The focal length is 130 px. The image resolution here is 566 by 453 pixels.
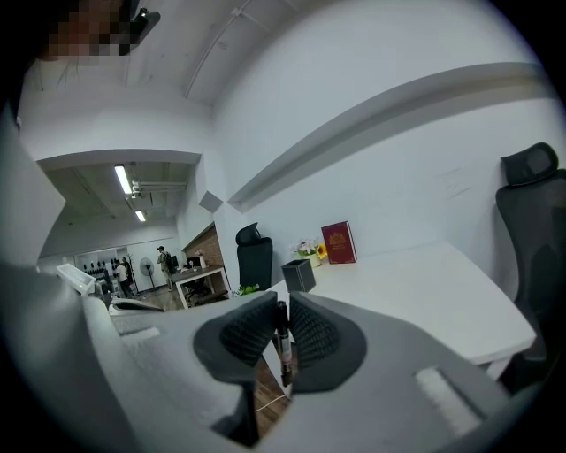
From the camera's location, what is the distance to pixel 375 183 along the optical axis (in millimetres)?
600

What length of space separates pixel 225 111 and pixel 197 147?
21.83 inches

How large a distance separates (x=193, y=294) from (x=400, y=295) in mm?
3920

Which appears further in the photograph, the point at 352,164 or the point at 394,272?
the point at 352,164

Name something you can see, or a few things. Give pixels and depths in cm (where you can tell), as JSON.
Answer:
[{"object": "black square pen holder", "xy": [298, 275], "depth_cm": 47.2}, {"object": "slim dark pen", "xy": [281, 349]}]

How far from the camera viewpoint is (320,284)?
1.702ft

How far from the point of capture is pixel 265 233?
1215 millimetres

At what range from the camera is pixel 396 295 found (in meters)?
0.27

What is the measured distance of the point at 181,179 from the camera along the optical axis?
2993mm

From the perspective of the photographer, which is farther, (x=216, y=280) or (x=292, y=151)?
(x=216, y=280)

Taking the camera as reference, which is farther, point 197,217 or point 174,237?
point 174,237

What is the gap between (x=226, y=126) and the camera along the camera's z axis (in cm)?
122.1

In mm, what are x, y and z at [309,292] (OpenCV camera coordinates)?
(99, 257, 477)

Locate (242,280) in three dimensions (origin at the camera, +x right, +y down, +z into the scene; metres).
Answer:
(-0.379, 0.510, 1.147)

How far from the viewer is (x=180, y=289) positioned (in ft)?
4.90

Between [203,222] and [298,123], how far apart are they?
7.049 feet

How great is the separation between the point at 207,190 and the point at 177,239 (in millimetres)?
5201

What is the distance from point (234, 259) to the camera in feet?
4.35
